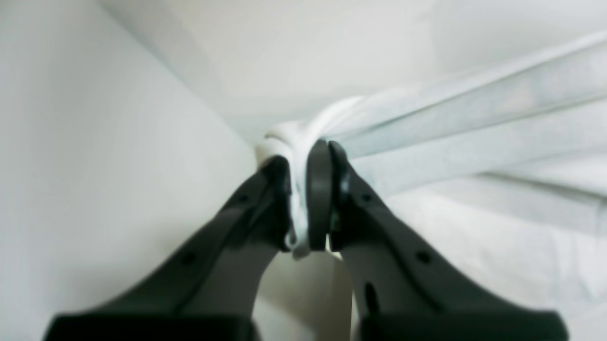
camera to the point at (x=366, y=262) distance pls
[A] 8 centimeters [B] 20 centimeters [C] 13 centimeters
A

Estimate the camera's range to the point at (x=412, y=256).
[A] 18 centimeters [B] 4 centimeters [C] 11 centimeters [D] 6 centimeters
D

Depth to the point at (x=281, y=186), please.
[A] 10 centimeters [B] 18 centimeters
A

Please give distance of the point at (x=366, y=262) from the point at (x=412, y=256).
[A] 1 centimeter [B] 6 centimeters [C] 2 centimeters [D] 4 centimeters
C

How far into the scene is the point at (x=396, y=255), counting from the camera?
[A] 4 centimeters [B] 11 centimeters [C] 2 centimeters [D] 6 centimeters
D

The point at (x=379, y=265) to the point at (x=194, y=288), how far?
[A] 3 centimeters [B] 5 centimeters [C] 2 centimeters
B

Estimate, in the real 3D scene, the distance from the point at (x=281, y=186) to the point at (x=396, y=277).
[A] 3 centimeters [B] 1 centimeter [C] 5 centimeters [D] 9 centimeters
C

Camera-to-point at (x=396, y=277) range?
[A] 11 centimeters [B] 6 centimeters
B

